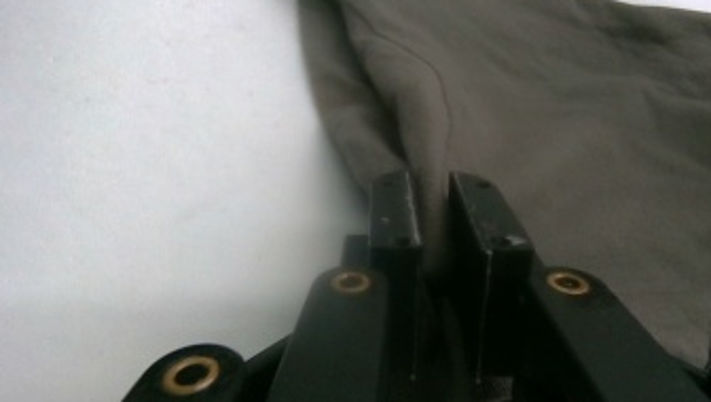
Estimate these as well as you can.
Q: How far does the cloth at (x=623, y=132) lie from the point of view of this shot? A rough figure will do.
A: 18 cm
Q: Estimate the true distance between the cloth at (x=623, y=132) and the spot at pixel (x=337, y=231). A rough figure will do.
A: 13 cm
Q: Could you estimate how far the spot at pixel (x=185, y=106) is from the camera? A rough figure will do.
A: 15 cm
Q: What distance is the spot at pixel (x=337, y=231) from the camera at? A rough figure will do.
A: 13 cm
